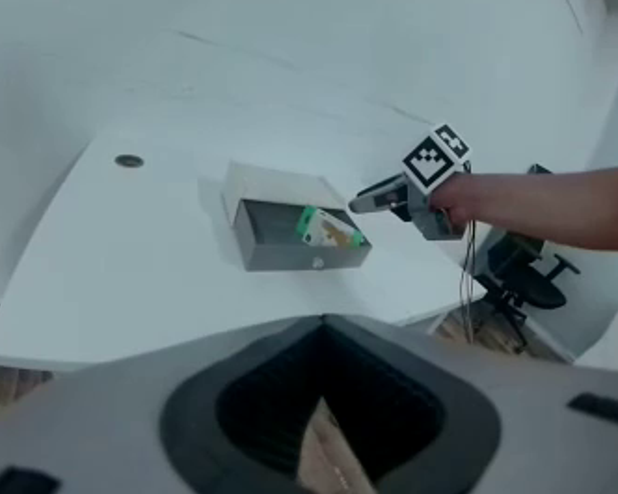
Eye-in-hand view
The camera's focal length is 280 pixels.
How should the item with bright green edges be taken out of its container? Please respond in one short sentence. Grip it by its raised end and lift it straight up, clear of the container's sides.
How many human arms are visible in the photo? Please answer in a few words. One arm
Compute the depth of the open box at pixel x=274, y=248 in camera coordinates. (in centimeters) 43.2cm
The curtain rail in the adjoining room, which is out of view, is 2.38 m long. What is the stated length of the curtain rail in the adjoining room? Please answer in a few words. 2.38 m
Which lies at a shorter distance from the camera: the point at x=75, y=179 or the point at x=244, y=155? the point at x=75, y=179
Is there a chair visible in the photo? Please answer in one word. Yes
